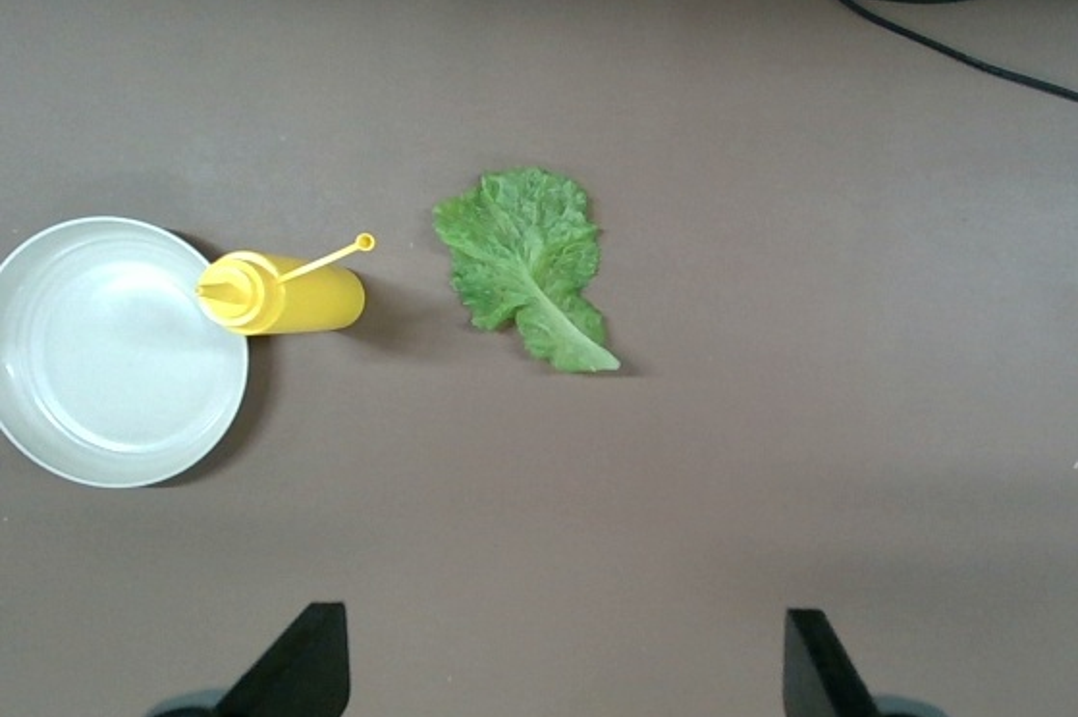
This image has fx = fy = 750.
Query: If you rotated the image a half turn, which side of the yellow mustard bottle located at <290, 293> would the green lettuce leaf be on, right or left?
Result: left
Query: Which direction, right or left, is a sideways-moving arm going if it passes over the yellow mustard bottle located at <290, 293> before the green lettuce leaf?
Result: right
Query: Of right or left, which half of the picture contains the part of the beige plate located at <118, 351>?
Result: left
